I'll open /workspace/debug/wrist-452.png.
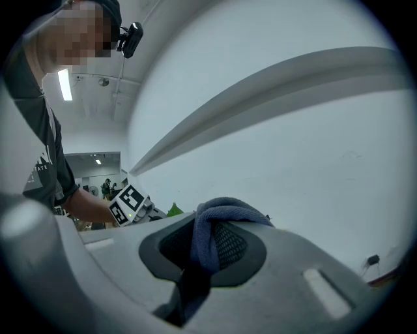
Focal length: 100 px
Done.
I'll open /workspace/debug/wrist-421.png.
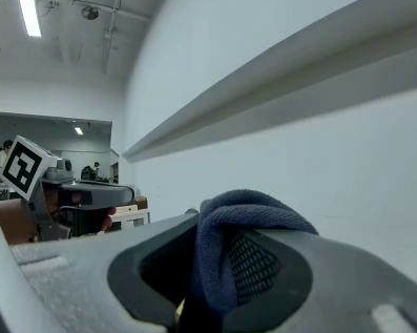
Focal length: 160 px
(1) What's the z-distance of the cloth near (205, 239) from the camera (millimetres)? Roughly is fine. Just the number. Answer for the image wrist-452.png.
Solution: 82
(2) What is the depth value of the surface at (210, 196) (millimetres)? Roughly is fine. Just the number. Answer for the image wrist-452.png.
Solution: 722
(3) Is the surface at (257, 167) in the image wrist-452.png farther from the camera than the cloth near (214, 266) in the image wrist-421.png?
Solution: yes
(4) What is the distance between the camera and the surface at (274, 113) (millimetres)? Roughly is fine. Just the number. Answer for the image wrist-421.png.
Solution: 484
